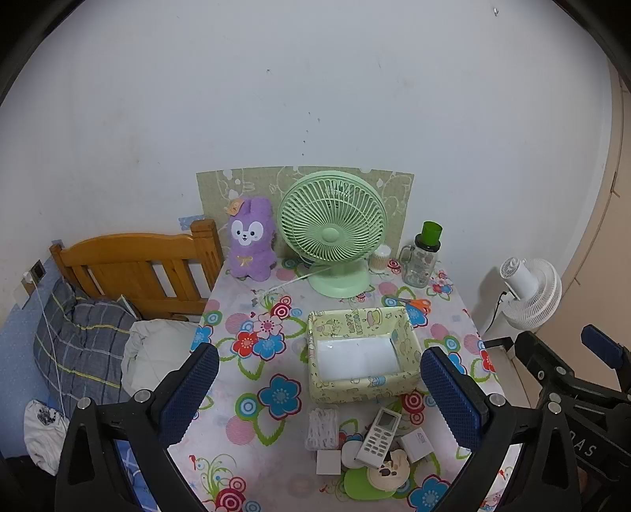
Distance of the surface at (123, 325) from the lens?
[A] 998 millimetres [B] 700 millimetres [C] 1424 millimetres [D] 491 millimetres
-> [B]
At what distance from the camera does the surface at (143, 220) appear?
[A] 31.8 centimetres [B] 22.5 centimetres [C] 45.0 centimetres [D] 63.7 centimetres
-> [D]
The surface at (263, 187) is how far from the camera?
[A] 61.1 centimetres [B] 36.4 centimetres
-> [A]
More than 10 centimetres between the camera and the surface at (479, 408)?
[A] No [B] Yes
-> [A]
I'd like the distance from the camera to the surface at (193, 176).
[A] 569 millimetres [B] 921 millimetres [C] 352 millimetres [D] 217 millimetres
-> [A]
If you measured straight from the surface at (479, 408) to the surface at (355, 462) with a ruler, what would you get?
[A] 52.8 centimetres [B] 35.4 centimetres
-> [B]
